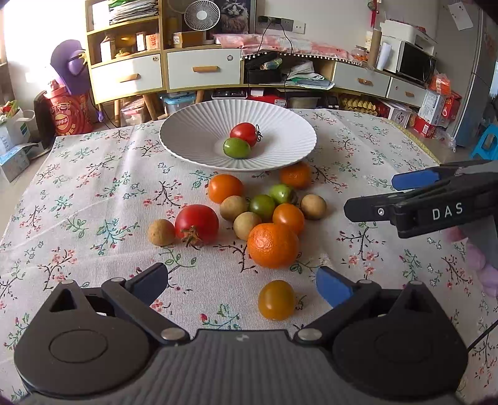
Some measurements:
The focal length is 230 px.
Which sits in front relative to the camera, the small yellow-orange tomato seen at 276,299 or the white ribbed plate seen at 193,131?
That's the small yellow-orange tomato.
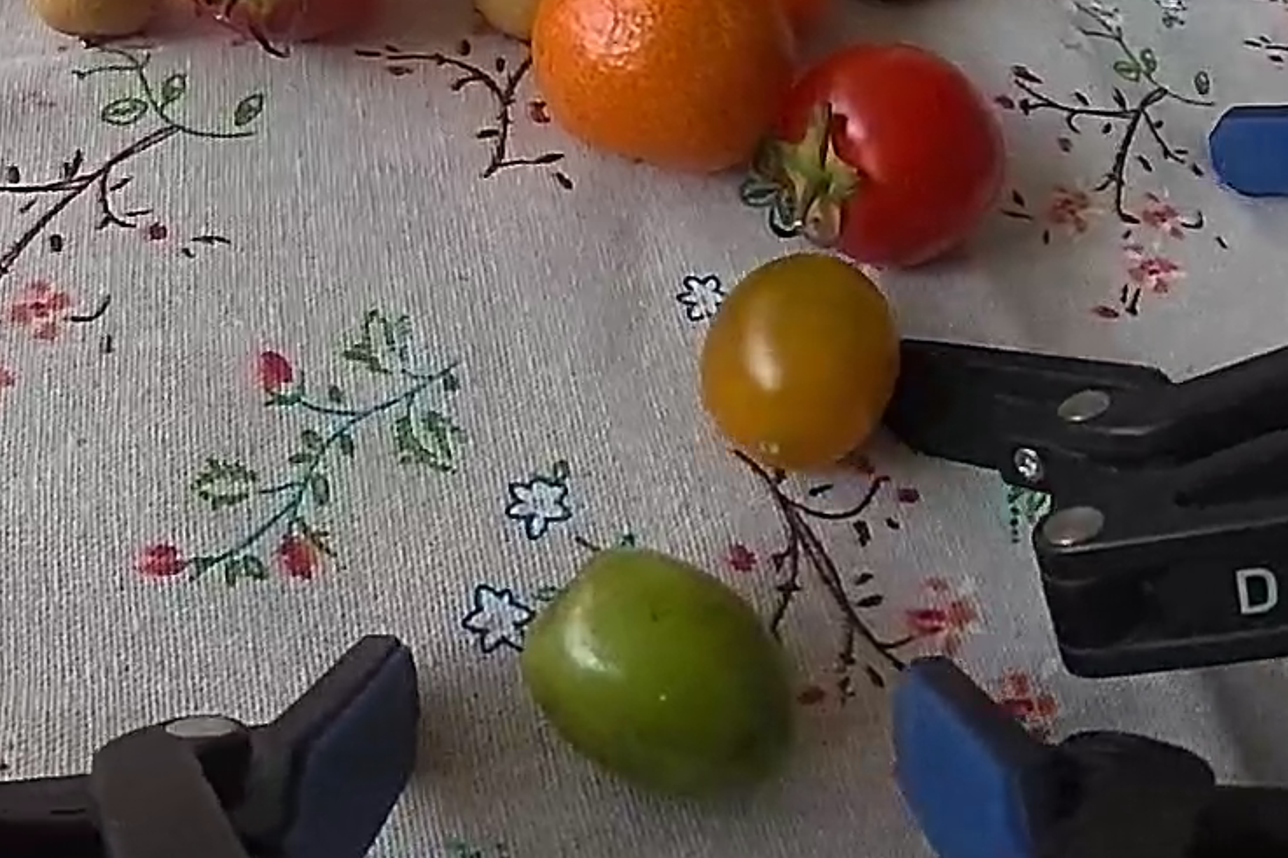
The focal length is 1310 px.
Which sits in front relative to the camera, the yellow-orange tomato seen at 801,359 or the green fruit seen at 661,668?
That's the green fruit.
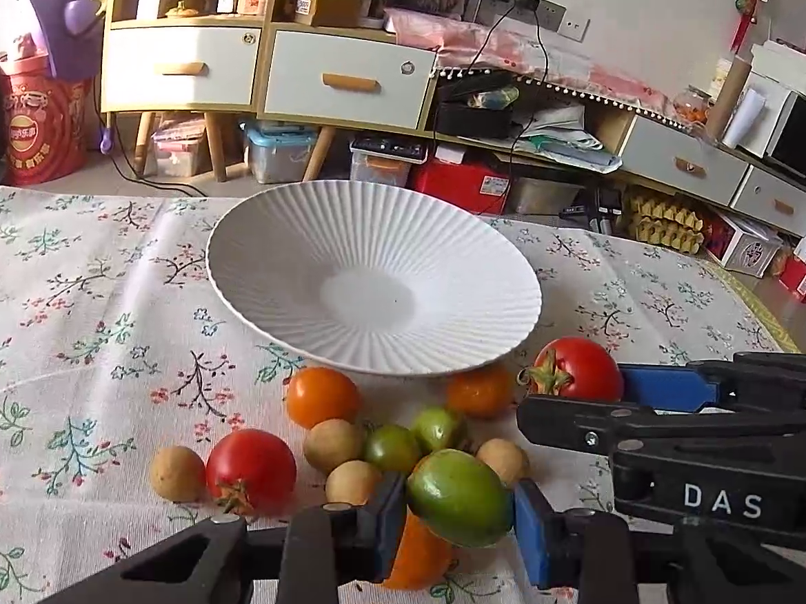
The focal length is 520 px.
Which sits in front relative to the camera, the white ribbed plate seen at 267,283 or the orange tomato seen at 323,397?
That's the orange tomato.
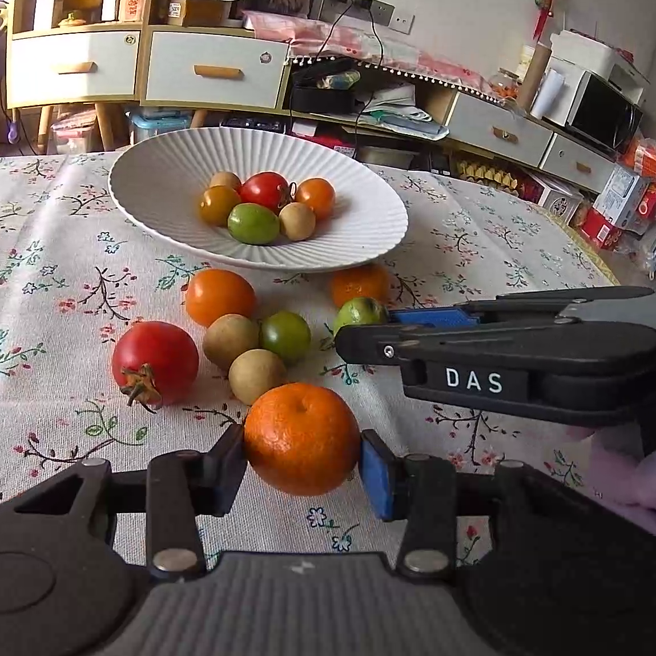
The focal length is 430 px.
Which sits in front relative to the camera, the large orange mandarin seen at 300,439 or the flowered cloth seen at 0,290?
That's the large orange mandarin.
